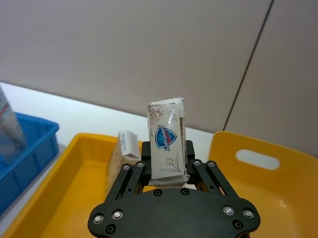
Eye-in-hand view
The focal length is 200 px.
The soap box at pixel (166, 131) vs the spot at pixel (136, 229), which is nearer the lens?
The spot at pixel (136, 229)

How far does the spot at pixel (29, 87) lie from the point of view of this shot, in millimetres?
608 mm

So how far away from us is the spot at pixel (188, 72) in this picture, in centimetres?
48.1 cm

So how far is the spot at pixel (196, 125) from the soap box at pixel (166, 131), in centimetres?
43.6 cm

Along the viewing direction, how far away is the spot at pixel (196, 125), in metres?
0.570 m

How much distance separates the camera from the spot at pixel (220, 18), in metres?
0.395 m

